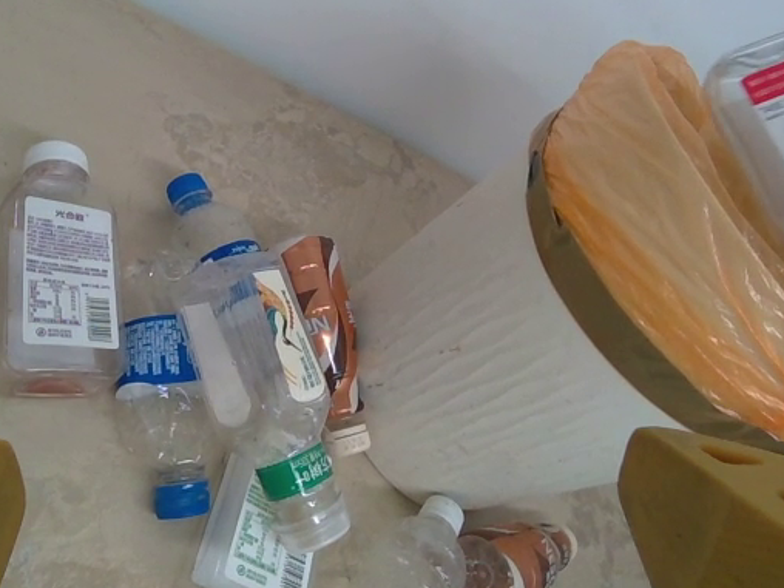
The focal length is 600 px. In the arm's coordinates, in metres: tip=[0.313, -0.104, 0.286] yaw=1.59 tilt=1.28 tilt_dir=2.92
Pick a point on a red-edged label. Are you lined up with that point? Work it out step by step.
Red-edged label: pixel (764, 121)
Spot straight below the gripper: below the image
Offset right in the image ≈ 0.248 m
Offset up in the image ≈ 0.222 m
Image right, in the arm's axes = (cos(yaw), sin(yaw)) = (cos(1.59), sin(1.59)) = (-0.019, 1.000)
Image up, in the arm's axes = (-sin(yaw), cos(yaw)) = (-1.000, -0.019)
Move = offset right × image right + offset up × image up = 0.248 × (-0.019, 1.000) + 0.222 × (-1.000, -0.019) = (-0.227, 0.244) m
New position = tip + move = (0.313, -0.104) + (-0.227, 0.244) = (0.086, 0.140) m
Length of the move = √((-0.227)² + 0.244²) = 0.333 m
Lined up (within 0.02 m)? 0.333 ≥ 0.02, so no
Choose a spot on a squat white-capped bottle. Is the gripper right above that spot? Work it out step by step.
Squat white-capped bottle: pixel (57, 267)
Spot straight below the gripper: below the image
Offset right in the image ≈ -0.010 m
Offset up in the image ≈ 0.179 m
Image right, in the arm's axes = (cos(yaw), sin(yaw)) = (cos(1.59), sin(1.59)) = (-0.019, 1.000)
Image up, in the arm's axes = (-sin(yaw), cos(yaw)) = (-1.000, -0.019)
Move = offset right × image right + offset up × image up = -0.010 × (-0.019, 1.000) + 0.179 × (-1.000, -0.019) = (-0.179, -0.013) m
New position = tip + move = (0.313, -0.104) + (-0.179, -0.013) = (0.134, -0.117) m
Length of the move = √((-0.179)² + (-0.013)²) = 0.179 m
Lined up (within 0.02 m)? 0.179 ≥ 0.02, so no
